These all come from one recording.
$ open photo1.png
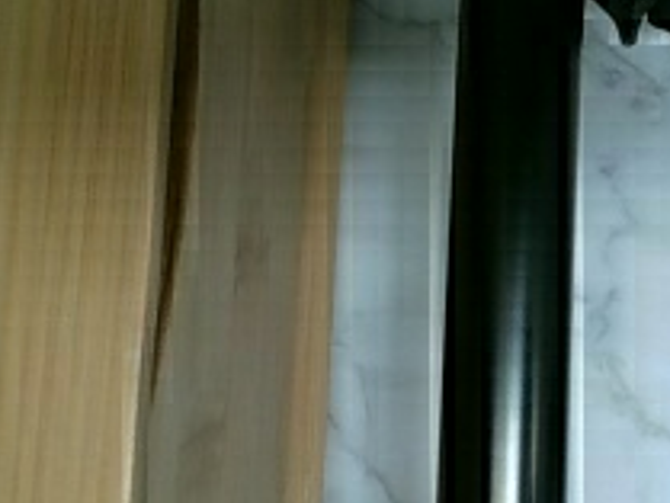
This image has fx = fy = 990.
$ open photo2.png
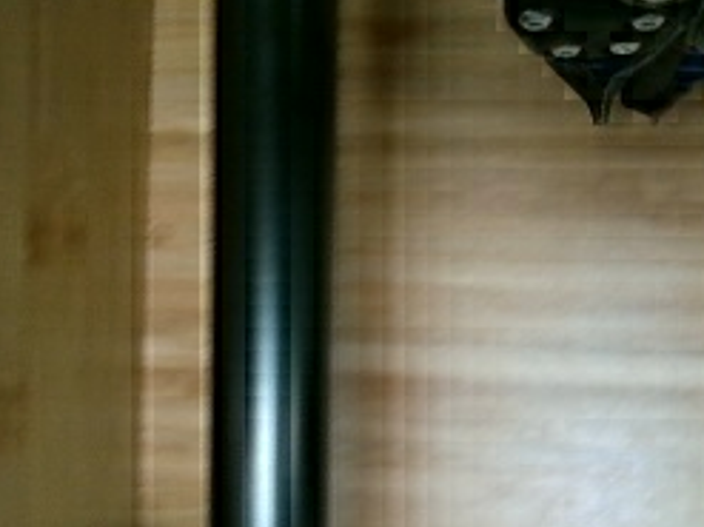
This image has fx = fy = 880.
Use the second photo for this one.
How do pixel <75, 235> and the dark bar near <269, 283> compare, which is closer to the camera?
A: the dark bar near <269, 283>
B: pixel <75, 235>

A

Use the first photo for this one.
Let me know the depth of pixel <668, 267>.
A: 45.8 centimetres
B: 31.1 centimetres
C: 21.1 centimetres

C

